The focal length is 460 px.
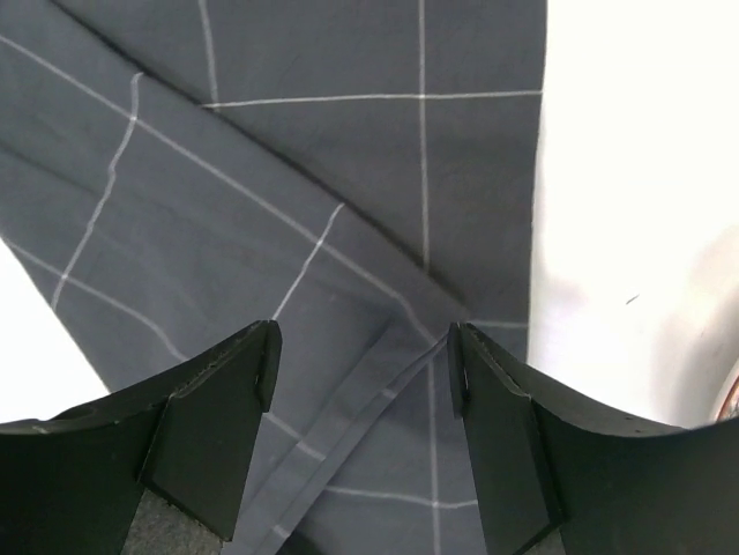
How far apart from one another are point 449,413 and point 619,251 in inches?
4.18

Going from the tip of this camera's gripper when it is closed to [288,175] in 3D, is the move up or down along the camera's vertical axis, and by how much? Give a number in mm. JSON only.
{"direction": "up", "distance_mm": 62}

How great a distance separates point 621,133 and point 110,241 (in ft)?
0.762

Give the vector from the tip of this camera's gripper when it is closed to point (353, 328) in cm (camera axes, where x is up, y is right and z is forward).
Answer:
(-0.6, -0.6, 6.1)

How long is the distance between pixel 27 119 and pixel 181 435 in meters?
0.202

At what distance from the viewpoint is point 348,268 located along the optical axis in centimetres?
20.6

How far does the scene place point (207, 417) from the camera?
96mm

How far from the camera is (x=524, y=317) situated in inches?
8.02

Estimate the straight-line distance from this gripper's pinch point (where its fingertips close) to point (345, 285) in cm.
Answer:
6.1

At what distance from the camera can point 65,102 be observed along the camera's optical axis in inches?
7.96

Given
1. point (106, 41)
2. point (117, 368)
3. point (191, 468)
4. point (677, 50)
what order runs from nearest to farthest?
point (191, 468) → point (677, 50) → point (106, 41) → point (117, 368)

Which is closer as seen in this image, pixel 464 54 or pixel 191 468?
pixel 191 468

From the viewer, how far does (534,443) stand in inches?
2.86

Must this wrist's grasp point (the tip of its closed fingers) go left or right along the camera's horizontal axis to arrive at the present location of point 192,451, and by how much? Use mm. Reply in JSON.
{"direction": "left", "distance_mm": 31}

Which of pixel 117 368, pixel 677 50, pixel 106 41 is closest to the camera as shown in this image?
pixel 677 50

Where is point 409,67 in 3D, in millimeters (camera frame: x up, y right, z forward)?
(84, 12, 184)

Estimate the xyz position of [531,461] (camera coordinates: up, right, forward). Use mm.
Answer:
(-31, 25, 74)

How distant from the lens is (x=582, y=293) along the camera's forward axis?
7.88 inches

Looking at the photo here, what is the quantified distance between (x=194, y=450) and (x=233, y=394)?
2.4 centimetres

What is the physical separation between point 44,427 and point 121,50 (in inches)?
7.49

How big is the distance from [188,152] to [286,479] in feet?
0.538

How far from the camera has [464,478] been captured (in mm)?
224

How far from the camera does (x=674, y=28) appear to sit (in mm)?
171

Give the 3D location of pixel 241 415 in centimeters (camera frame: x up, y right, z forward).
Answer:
(-3.7, -3.6, 11.8)

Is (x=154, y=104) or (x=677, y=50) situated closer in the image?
(x=677, y=50)

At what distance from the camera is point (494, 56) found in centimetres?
17.9
